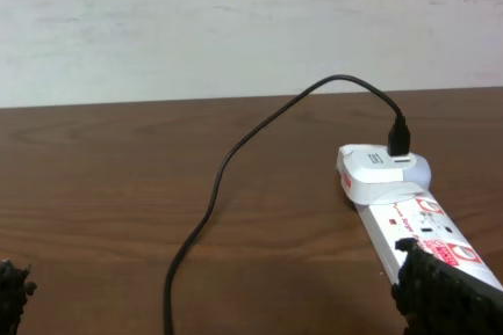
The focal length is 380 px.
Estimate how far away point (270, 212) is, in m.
0.366
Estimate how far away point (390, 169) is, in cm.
32.1
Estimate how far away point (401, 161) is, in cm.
32.5
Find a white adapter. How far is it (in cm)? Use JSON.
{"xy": [385, 181], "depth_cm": 32.0}
